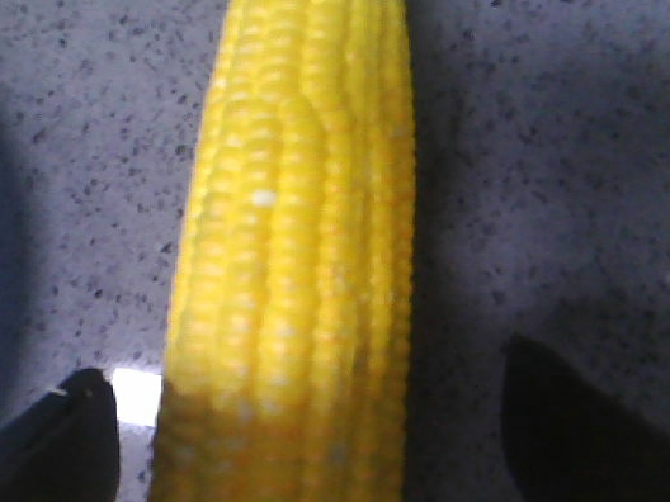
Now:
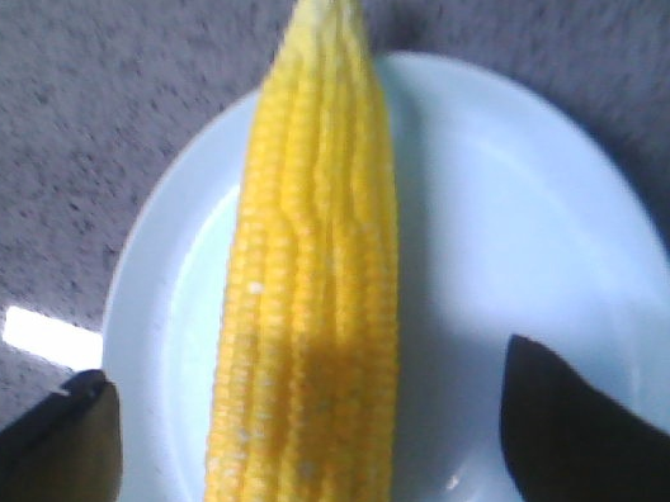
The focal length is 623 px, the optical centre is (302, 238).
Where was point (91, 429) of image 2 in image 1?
on the gripper
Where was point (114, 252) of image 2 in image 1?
out of view
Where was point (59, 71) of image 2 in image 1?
out of view
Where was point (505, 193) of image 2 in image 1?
out of view
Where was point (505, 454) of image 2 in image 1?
on the gripper
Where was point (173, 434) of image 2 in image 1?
out of view
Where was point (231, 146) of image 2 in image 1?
out of view
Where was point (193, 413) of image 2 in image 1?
out of view
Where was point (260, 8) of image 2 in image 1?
out of view
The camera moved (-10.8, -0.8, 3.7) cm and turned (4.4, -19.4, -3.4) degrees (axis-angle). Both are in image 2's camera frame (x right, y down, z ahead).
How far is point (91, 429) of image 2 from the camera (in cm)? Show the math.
In image 1: it moves with the camera, so can't triangulate
Depth by eye: about 10.3 cm
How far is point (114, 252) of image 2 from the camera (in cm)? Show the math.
In image 1: out of view, so can't triangulate
Depth by eye: about 25.9 cm
